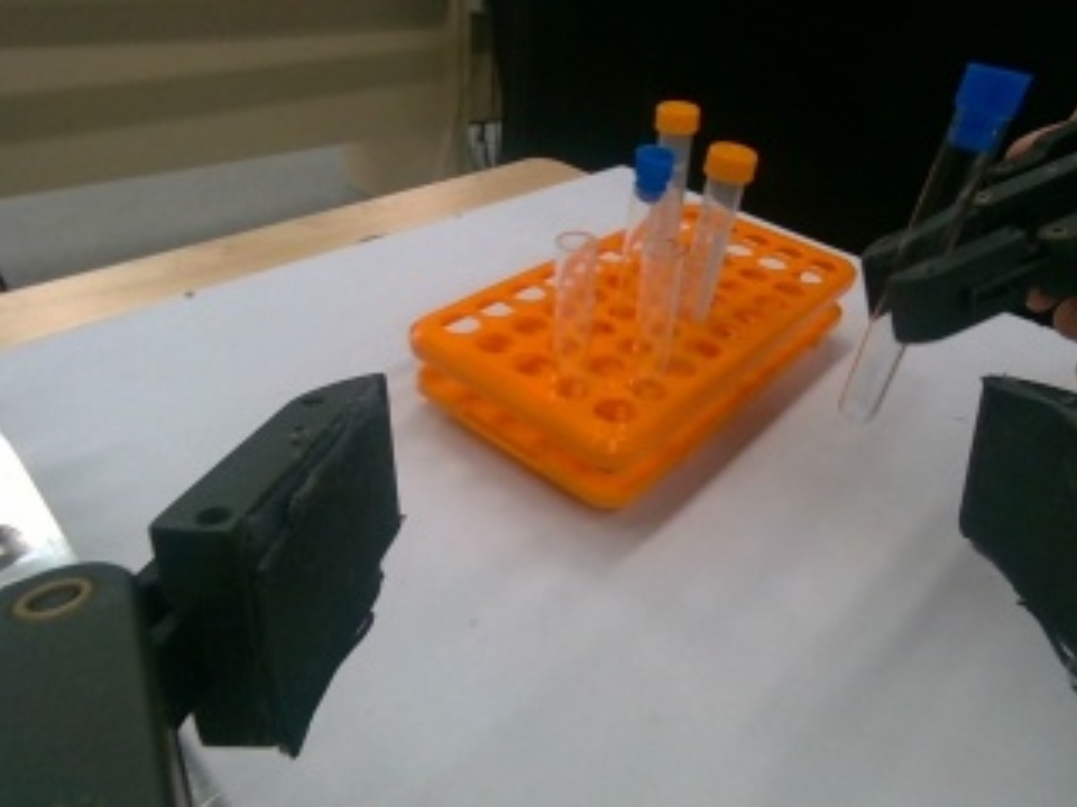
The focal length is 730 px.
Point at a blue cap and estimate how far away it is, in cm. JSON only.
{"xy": [994, 89], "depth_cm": 19.4}
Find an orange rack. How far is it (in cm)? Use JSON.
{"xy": [604, 428], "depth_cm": 28.4}
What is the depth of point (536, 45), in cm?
142.7
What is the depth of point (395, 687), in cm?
23.9
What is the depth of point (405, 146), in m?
1.843
